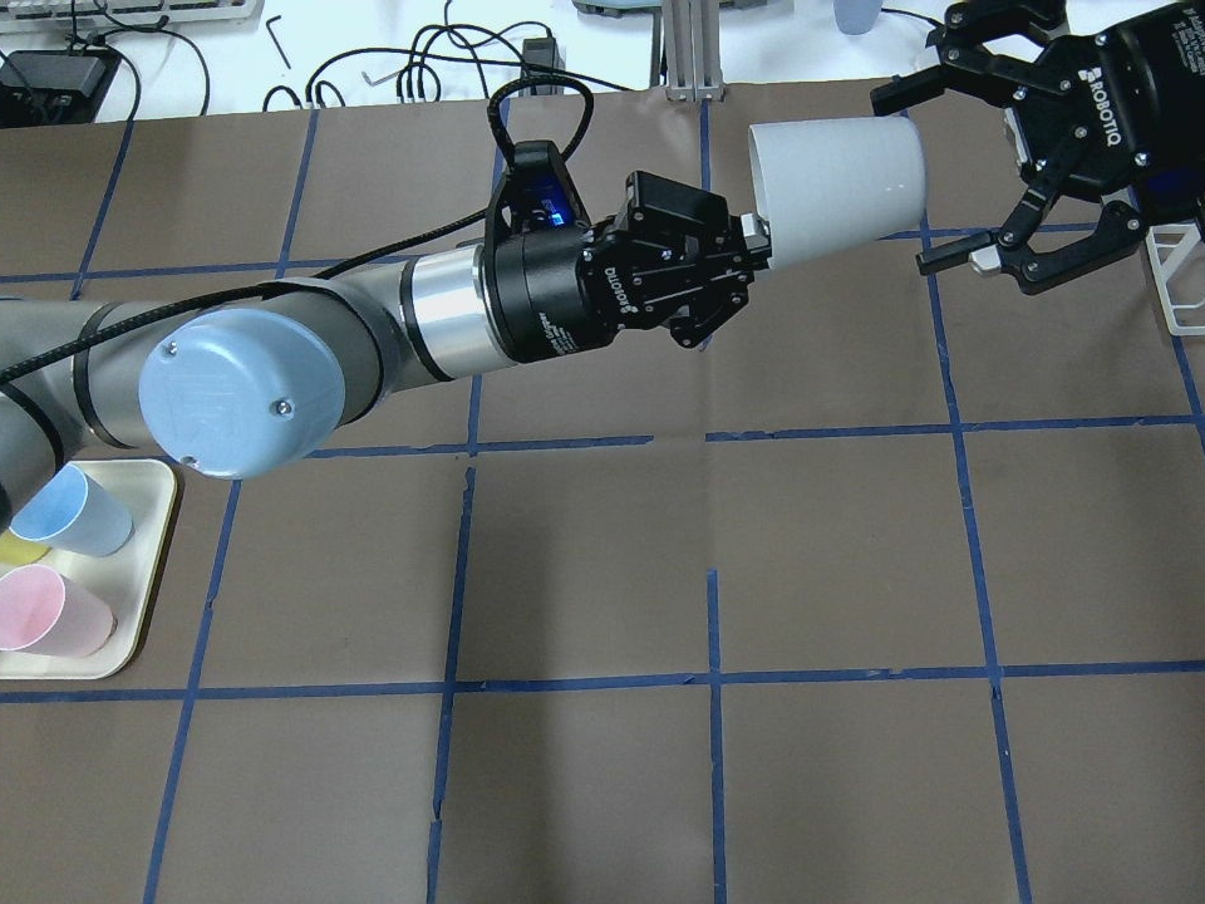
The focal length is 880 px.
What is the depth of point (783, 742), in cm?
76.0
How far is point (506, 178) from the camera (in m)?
0.535
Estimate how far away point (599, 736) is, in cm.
77.0
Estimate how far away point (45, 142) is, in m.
1.102
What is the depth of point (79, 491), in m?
0.817
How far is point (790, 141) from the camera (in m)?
0.439
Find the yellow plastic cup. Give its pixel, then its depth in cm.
(8, 548), 83.7 cm
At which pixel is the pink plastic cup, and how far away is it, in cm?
(26, 607), 80.5 cm
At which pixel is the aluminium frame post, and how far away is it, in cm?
(692, 28), 97.3 cm
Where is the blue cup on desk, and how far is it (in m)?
(852, 16), 1.180 m
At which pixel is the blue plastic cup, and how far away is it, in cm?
(77, 515), 80.6 cm
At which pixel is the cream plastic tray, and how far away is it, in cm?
(127, 579), 85.1 cm
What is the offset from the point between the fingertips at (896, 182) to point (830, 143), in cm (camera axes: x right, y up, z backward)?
-3.8, 1.3, 2.1
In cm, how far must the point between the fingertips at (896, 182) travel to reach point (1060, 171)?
8.0
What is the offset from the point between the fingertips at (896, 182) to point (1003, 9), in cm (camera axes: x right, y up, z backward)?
4.8, 8.0, 2.1
